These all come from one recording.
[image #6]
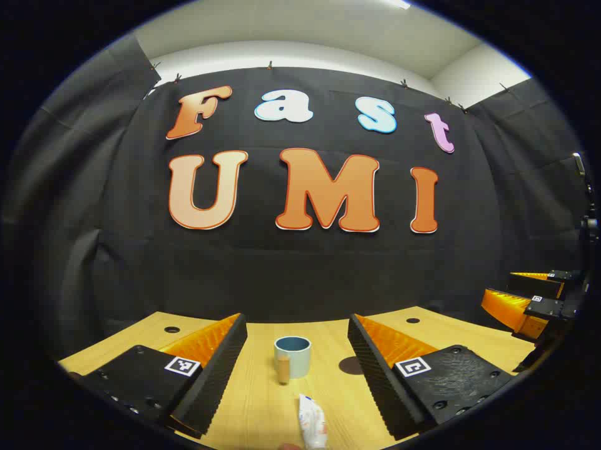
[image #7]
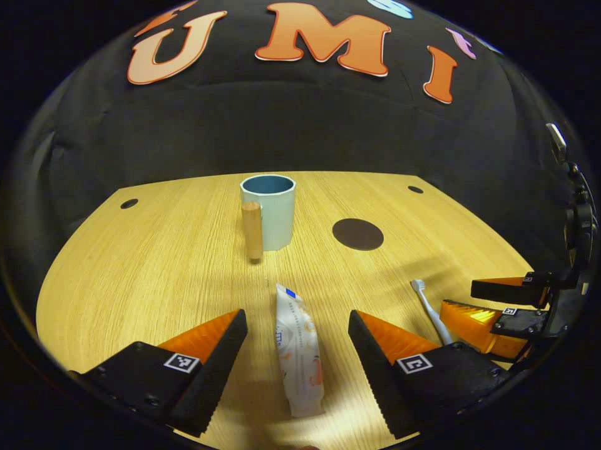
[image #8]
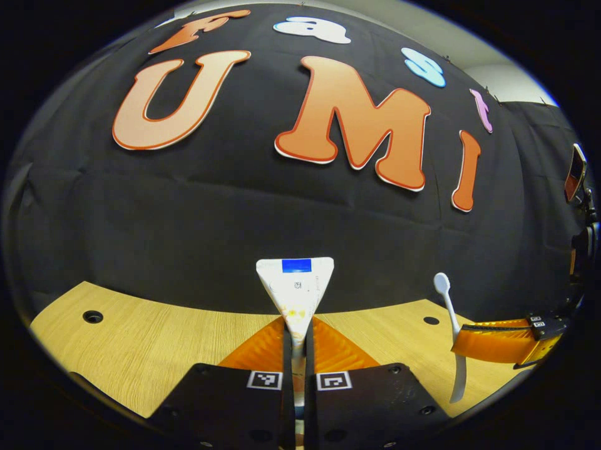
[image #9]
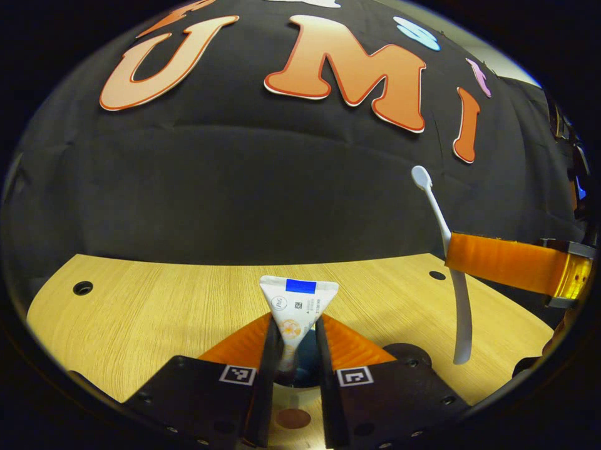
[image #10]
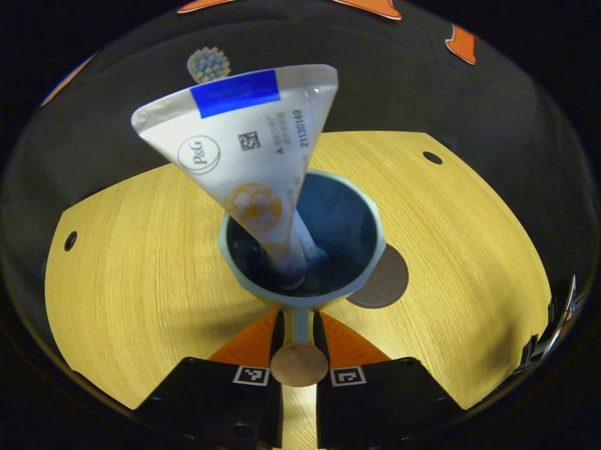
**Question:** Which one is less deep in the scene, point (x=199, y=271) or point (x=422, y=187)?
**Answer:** Point (x=199, y=271).

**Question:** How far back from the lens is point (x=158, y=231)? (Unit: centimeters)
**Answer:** 25.0 cm.

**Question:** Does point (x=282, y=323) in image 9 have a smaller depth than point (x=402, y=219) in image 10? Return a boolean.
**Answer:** True

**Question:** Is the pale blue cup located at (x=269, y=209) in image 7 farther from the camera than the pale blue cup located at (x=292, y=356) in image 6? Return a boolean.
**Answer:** False

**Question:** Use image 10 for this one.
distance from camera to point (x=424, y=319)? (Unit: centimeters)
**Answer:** 18.3 cm.

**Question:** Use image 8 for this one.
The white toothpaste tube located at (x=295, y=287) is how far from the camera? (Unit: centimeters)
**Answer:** 12.8 cm.

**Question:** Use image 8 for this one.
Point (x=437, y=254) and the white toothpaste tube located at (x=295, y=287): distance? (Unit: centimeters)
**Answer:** 62.3 cm.

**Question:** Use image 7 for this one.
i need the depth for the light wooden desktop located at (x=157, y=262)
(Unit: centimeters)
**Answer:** 24.5 cm.

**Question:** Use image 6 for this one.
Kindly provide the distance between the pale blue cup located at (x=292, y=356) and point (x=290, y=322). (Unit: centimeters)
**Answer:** 39.3 cm.

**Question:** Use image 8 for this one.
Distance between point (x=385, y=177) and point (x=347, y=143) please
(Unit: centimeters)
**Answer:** 12.7 cm.

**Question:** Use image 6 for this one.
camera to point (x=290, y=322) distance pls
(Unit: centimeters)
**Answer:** 66.6 cm.

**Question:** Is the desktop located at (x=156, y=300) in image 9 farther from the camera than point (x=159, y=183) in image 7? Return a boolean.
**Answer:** False

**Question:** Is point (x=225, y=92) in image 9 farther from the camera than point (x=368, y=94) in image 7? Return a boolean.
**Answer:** False

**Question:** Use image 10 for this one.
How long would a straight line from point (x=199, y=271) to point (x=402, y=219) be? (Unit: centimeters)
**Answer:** 29.0 cm.

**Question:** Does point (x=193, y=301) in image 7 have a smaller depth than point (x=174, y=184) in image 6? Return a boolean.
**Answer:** True

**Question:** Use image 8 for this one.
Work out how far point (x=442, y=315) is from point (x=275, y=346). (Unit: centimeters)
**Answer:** 68.4 cm.

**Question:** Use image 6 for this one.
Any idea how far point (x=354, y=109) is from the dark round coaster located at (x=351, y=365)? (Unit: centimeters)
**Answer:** 104.2 cm.

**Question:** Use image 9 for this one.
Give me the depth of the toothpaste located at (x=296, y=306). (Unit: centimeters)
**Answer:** 12.0 cm.

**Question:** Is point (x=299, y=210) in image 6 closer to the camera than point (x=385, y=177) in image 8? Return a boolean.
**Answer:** False

